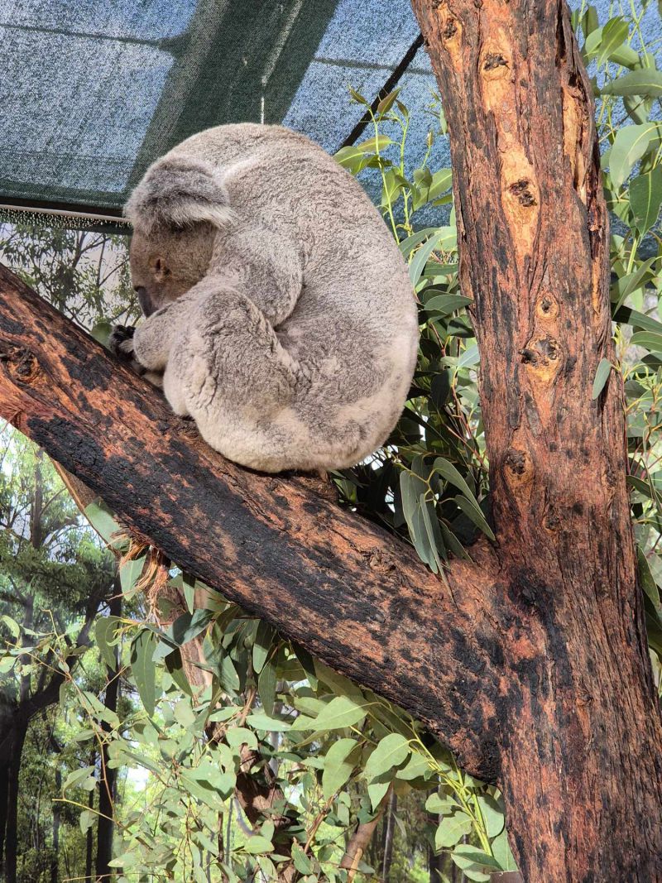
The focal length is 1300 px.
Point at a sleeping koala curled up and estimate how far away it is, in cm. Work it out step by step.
Location: (270, 301)
Edges: (199, 134), (342, 465)
Size in pixels = sqrt((342 - 199)^2 + (465 - 134)^2) = 361 px
Real size ≈ 47.0 cm
Depth = focal length * real size / size in pixels = 1300 * 47.0 / 361 = 169.3 cm
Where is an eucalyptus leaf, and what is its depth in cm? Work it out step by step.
Location: (145, 668)
Edges: (142, 629), (150, 716)
Size in pixels = sqrt((150 - 142)^2 + (716 - 629)^2) = 87 px
Real size ≈ 11.5 cm
Depth = focal length * real size / size in pixels = 1300 * 11.5 / 87 = 171.8 cm
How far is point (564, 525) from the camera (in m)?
1.50
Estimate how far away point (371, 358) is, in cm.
169.0
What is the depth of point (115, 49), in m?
2.30
